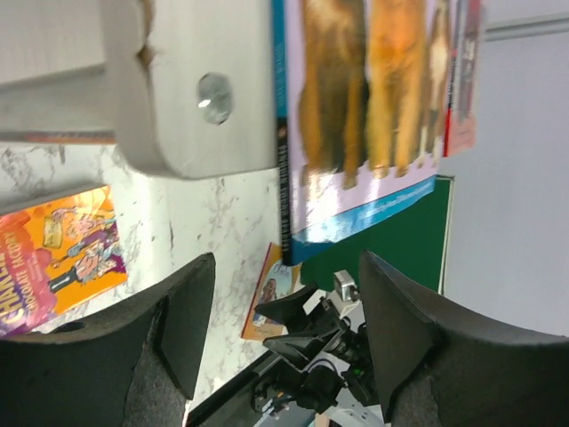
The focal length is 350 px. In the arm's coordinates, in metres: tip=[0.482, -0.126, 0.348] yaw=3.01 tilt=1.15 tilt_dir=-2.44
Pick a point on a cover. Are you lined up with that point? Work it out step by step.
Cover: at (60, 249)
Where the gripper would land if it went straight down: (13, 211)
Offset right in the image: about 0.039 m
Offset up in the image: about -0.046 m
Image right, in the arm's axes = (cos(yaw), sin(yaw)) = (cos(3.01), sin(3.01)) = (-0.991, 0.131)
Image up, in the arm's axes = (-sin(yaw), cos(yaw)) = (-0.131, -0.991)
Move = offset right * image right + offset up * image up = 0.039 * (-0.991, 0.131) + (-0.046) * (-0.131, -0.991) = (-0.033, 0.051) m
Target = tip + move = (0.482, -0.126) + (-0.033, 0.051) = (0.449, -0.075) m
Length of the move = sqrt((-0.033)^2 + 0.051^2) = 0.061 m
Lined up (within 0.02 m)? 0.061 >= 0.02, so no
